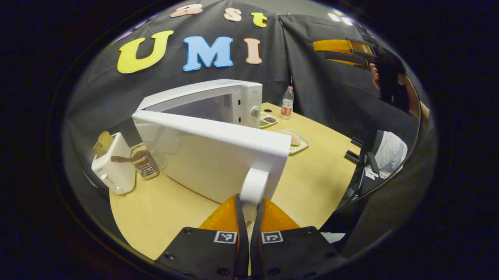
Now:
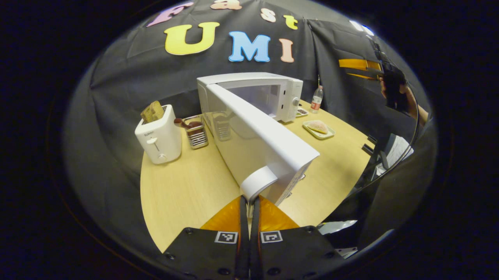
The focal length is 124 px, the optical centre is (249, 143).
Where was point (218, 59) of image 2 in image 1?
[172, 70]
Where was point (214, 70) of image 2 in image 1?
[166, 85]
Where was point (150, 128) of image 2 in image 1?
[101, 165]
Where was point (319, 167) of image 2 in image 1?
[287, 195]
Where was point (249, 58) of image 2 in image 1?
[208, 64]
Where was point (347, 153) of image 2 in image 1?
[328, 167]
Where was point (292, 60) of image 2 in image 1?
[260, 60]
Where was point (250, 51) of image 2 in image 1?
[208, 56]
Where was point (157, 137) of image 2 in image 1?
[107, 173]
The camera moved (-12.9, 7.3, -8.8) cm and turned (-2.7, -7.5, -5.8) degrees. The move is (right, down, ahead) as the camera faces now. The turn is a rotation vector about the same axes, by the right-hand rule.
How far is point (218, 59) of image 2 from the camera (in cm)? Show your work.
Same point in image 1: (172, 70)
Lens distortion: too large to triangulate
Depth ≈ 60.9 cm
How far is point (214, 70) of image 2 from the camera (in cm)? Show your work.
Same point in image 1: (166, 85)
Lens distortion: too large to triangulate
Depth ≈ 64.9 cm
